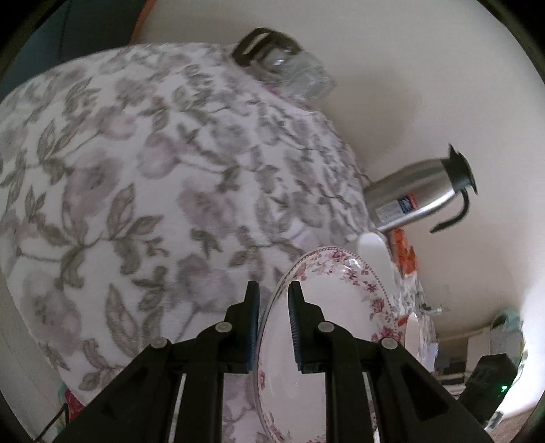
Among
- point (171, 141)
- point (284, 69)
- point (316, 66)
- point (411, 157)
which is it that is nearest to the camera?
point (171, 141)

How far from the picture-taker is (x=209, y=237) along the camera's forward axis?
0.20m

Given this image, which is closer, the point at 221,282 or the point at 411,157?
the point at 221,282

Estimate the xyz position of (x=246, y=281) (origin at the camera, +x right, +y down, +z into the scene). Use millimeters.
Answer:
(-27, 48, 212)

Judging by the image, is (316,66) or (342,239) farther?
(316,66)

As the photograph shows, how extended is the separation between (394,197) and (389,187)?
26 millimetres

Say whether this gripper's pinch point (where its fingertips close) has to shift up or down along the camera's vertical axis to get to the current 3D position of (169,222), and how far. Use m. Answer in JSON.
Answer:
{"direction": "up", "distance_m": 0.047}

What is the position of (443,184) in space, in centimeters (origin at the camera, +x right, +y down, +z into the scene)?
(35.7, -10.3, 31.8)

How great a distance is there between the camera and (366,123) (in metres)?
0.47

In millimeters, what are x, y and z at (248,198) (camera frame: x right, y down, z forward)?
(-28, -43, 247)

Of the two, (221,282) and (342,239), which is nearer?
(221,282)

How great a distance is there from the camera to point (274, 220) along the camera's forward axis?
26.0cm

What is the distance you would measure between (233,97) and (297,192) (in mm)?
196

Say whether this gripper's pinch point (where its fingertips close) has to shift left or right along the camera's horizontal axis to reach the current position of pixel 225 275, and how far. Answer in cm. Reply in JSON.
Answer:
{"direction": "left", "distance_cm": 4.5}

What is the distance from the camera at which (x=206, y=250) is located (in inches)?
7.76

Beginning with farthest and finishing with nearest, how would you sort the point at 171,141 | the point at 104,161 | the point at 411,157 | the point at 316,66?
the point at 411,157 > the point at 316,66 > the point at 171,141 > the point at 104,161

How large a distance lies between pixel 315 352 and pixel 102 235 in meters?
0.18

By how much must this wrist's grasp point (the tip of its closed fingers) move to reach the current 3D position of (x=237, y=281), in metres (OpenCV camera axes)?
(-0.034, 0.013, 0.076)

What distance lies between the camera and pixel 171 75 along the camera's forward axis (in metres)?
0.23

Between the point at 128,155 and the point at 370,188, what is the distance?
47.6 centimetres

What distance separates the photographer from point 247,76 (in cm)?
33.9

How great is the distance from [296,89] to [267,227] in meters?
0.32

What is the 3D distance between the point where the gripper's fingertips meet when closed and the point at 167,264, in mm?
101

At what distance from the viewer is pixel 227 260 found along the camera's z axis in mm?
207

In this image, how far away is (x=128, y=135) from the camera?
0.17 meters

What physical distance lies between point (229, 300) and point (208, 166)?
0.497ft

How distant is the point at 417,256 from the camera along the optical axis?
584 millimetres
